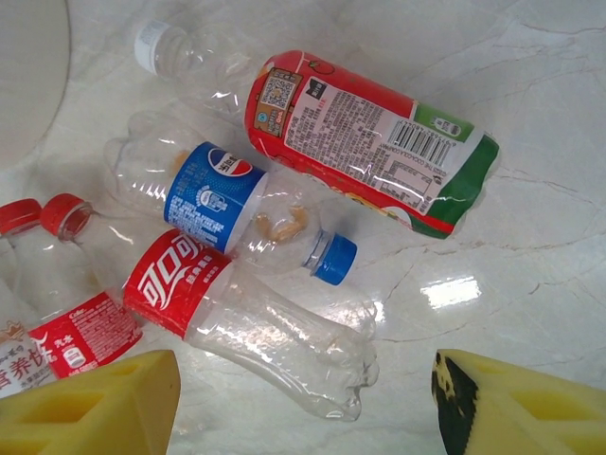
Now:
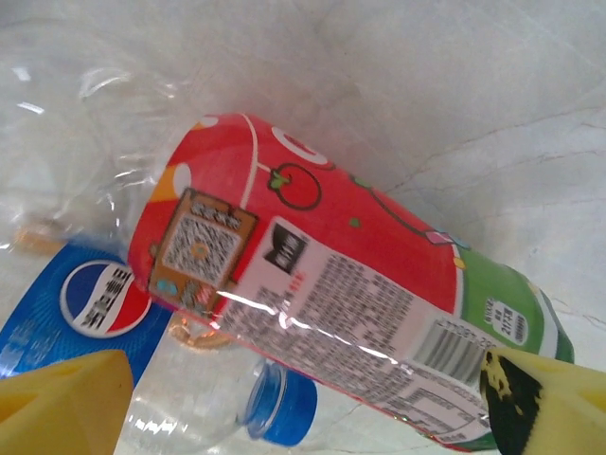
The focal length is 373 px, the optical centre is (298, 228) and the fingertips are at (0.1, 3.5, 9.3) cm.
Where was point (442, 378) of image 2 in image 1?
[406, 152]
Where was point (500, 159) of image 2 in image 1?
[451, 74]
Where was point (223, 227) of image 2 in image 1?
[287, 80]
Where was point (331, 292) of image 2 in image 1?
[339, 107]
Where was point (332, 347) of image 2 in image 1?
[342, 138]
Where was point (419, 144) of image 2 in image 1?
[400, 72]
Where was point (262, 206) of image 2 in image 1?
[305, 72]
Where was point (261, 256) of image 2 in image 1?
[305, 92]
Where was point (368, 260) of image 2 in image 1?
[358, 93]
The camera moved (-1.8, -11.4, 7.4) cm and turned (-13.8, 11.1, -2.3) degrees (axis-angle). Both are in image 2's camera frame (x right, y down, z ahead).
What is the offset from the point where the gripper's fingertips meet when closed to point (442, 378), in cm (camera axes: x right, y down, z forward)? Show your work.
In image 1: (406, 152)
Lens distortion: small
Corrected for the turn = (406, 152) rotated by (13.8, -11.1, 2.3) degrees = (341, 60)
Disparity in y = 60 − 378 = -318 px
Pixels from centre = 60 − 228 = -168 px
Depth = (focal length × move down − pixels from centre × move ahead) / disparity = (373 × (-11.4) − (-168) × 7.4) / (-318) = (-4252.2 − (-1243.2)) / (-318) = -3009 / (-318) = 9.5 cm
Right of the camera = (x − centre x) × depth / focal length = (442 − 298) × 9.5 / 373 = 3.7 cm
Down from the camera = (y − centre y) × depth / focal length = (378 − 228) × 9.5 / 373 = 3.8 cm
Offset = (right, down, depth) − fingertips = (3.7, 3.8, 9.5) − (0.1, 3.5, 9.3) = (3.6, 0.3, 0.2) cm
Would closing now pinch that exact spot? maybe
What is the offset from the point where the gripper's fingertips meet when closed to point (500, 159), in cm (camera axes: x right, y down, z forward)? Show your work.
In image 1: (451, 74)
Lens distortion: small
Corrected for the turn = (451, 74) rotated by (13.8, -11.1, 2.3) degrees = (394, -25)
Disparity in y = -25 − 159 = -184 px
Pixels from centre = -25 − 228 = -253 px
Depth = (focal length × move down − pixels from centre × move ahead) / disparity = (373 × (-11.4) − (-253) × 7.4) / (-184) = (-4252.2 − (-1872.2)) / (-184) = -2380 / (-184) = 12.9 cm
Right of the camera = (x − centre x) × depth / focal length = (500 − 298) × 12.9 / 373 = 7.0 cm
Down from the camera = (y − centre y) × depth / focal length = (159 − 228) × 12.9 / 373 = -2.4 cm
Offset = (right, down, depth) − fingertips = (7.0, -2.4, 12.9) − (0.1, 3.5, 9.3) = (6.9, -5.9, 3.6) cm
Would closing now pinch that exact spot? no
